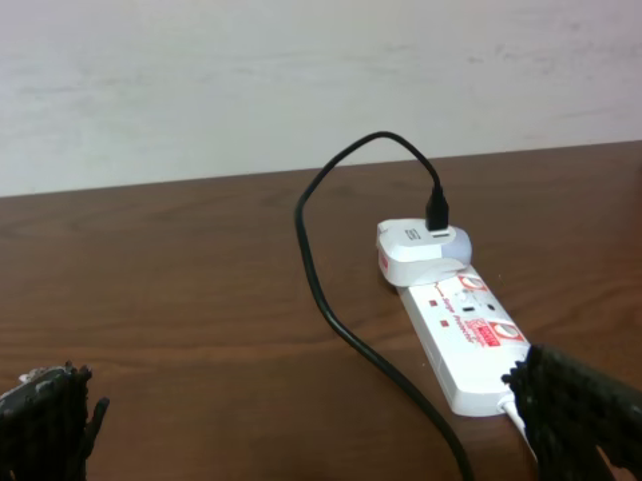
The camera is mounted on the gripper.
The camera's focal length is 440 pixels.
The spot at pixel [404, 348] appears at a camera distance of 0.32 m.
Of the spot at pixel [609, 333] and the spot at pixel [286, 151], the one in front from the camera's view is the spot at pixel [609, 333].
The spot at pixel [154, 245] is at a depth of 0.46 m.
